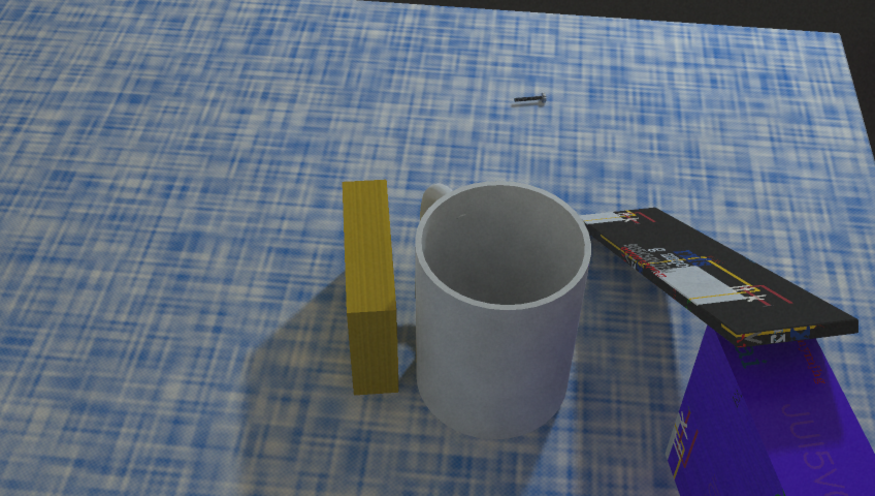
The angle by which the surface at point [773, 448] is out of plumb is 89°.
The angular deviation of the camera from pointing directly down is 43°.
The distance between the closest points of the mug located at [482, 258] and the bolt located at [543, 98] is 17.7 cm.
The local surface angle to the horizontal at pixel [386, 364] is 90°.
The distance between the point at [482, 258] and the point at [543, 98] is 20.5 cm.
